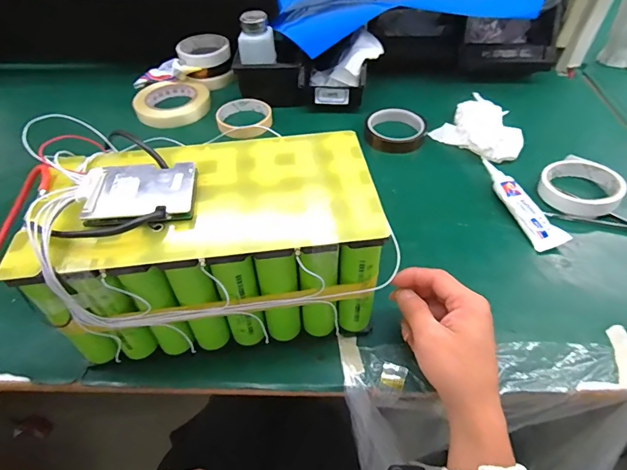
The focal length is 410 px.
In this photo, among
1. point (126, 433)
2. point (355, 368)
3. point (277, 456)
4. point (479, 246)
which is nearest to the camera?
point (355, 368)

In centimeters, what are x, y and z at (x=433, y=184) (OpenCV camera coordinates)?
(16.3, -6.8, 55.7)

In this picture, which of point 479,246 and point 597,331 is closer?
point 597,331

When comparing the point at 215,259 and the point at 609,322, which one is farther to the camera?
the point at 609,322

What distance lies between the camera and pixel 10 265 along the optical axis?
0.921 feet

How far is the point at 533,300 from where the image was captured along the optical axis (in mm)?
424

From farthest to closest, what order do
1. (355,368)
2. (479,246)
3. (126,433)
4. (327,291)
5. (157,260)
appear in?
(126,433)
(479,246)
(355,368)
(327,291)
(157,260)

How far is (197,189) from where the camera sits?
0.34 meters

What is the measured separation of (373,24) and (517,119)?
1.176 ft

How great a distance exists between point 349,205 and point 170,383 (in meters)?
0.23

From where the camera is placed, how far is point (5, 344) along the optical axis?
16.26 inches

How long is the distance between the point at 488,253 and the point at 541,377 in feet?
0.49

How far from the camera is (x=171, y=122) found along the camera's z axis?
26.29 inches

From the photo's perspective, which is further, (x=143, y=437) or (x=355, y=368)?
(x=143, y=437)

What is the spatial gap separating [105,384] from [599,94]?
0.81m

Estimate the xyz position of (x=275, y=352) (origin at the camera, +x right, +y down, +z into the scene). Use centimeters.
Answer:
(-3.7, 11.3, 39.3)

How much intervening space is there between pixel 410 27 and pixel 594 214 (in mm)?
491

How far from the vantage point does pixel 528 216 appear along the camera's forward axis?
0.48m

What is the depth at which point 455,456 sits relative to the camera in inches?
12.74

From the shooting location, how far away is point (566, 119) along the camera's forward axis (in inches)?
24.91

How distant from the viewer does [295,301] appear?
0.34m

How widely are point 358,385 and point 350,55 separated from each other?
506 millimetres

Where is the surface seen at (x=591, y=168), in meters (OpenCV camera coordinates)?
(0.356, -0.086, 0.527)
